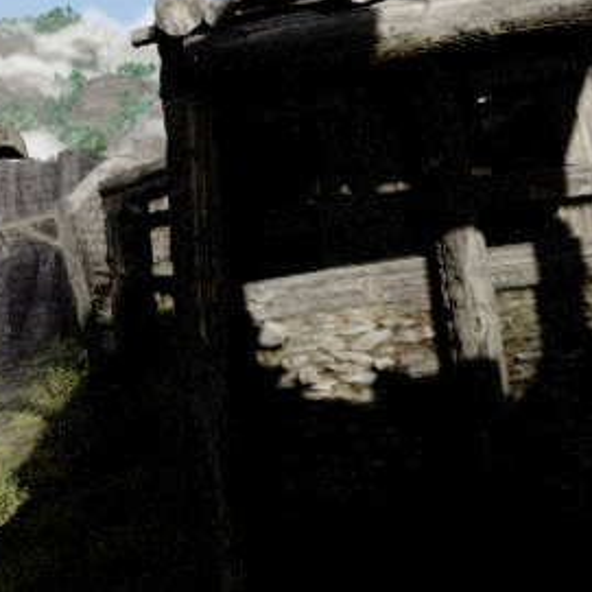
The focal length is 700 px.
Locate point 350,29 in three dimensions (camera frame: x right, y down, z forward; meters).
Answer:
(0.36, -2.02, 5.35)

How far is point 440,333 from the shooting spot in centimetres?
767

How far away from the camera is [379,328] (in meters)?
7.62

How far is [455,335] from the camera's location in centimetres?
746

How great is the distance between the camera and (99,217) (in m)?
30.1

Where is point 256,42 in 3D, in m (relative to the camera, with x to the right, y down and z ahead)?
(-0.33, -1.94, 5.25)

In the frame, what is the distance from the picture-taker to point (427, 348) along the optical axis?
765 cm

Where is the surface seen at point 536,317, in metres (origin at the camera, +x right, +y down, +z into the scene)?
(2.29, 0.18, 7.83)

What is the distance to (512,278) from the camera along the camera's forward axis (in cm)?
774

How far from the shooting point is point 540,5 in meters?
5.58

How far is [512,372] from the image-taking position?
776cm

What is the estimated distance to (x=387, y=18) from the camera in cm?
540
